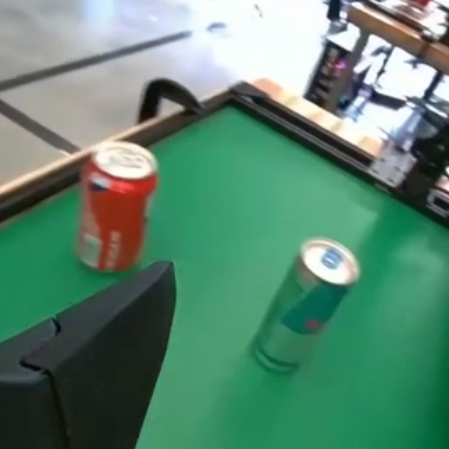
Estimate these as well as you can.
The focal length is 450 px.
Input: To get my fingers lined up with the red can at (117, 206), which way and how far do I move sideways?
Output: That's 14.8 centimeters to the left.
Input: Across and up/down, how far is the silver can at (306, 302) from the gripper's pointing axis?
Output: Go 1.4 centimeters to the right and 14.7 centimeters down.
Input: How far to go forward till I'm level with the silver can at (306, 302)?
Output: The silver can at (306, 302) is 22.6 centimeters ahead.
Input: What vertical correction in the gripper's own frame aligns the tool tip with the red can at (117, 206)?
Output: The TCP, moving up or down in the end effector's frame to center on the red can at (117, 206), needs to go 7.8 centimeters down.
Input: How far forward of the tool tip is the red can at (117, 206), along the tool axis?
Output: Looks like 26.7 centimeters.
